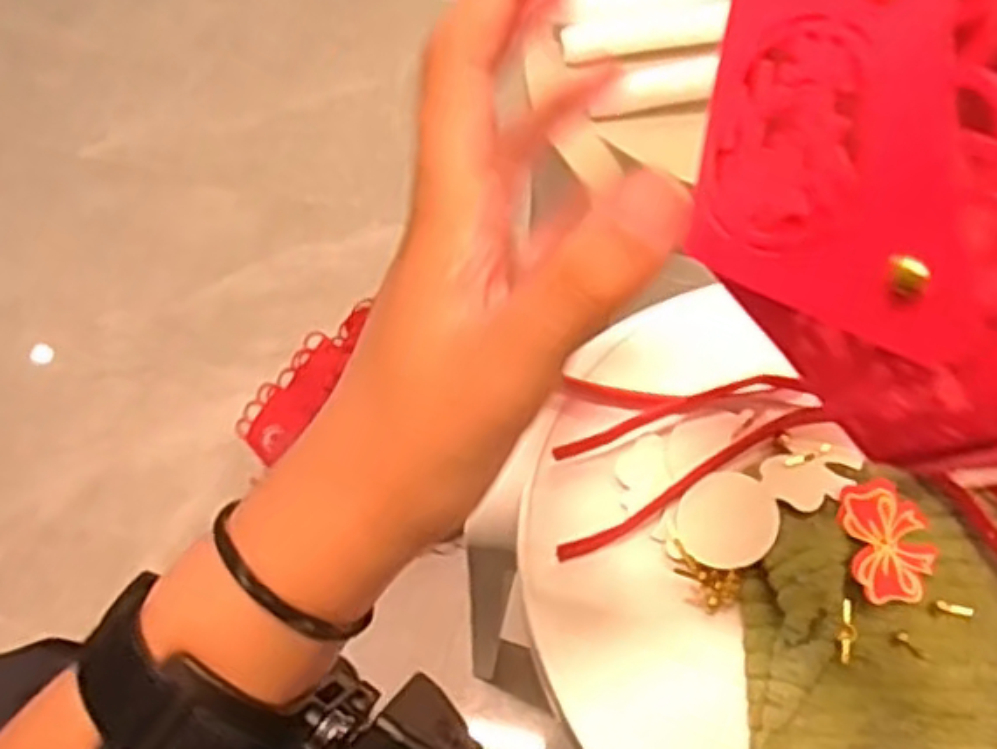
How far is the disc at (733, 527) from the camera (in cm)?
43.1
